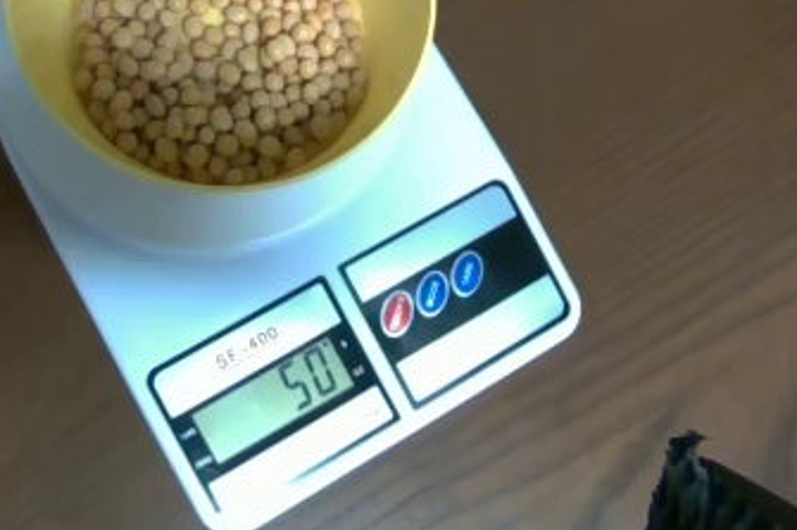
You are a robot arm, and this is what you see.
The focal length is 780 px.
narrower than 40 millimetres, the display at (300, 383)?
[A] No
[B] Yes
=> B
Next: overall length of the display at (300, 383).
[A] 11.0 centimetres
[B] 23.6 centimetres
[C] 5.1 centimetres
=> C
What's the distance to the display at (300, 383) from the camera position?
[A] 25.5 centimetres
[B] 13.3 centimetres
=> A
